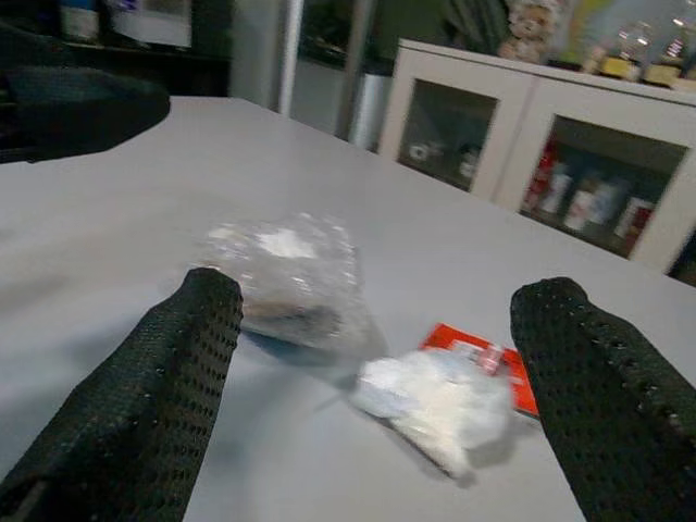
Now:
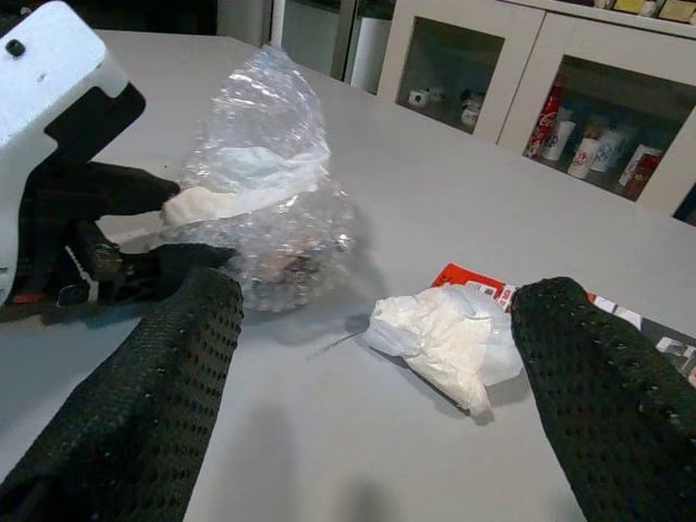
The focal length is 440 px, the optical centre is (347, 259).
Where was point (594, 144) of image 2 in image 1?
[589, 197]
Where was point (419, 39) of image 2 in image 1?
[419, 99]
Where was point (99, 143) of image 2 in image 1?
moved
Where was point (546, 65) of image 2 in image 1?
[539, 124]
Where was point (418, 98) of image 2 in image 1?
[418, 152]
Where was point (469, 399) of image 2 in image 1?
[451, 462]
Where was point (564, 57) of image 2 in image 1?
[556, 117]
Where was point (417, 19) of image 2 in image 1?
[416, 81]
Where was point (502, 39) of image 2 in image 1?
[497, 100]
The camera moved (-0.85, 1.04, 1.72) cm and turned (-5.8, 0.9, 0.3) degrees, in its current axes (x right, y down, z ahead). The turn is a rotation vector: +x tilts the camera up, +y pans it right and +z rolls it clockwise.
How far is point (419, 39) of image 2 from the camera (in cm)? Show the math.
Same point in image 1: (419, 99)
Lens distortion: small
With the camera's turn undone = (419, 99) rotated by (5.8, -0.9, -0.3) degrees = (414, 47)
Disparity in y = 47 - 39 = 8 px, too small to triangulate
Estimated depth ≈ 101.1 cm
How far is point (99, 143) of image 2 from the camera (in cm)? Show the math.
Same point in image 1: it moved, so can't triangulate
Estimated depth ≈ 15.0 cm
